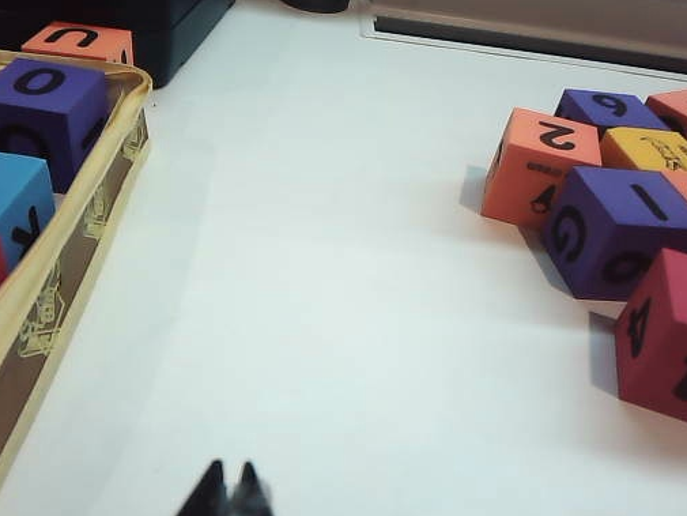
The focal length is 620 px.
how far to the orange block @ (x=540, y=149) from the fingertips
Answer in millimetres. Digits only. 302
how far to the purple cube @ (x=612, y=219) from the fingertips
Answer in millimetres. Digits only. 267
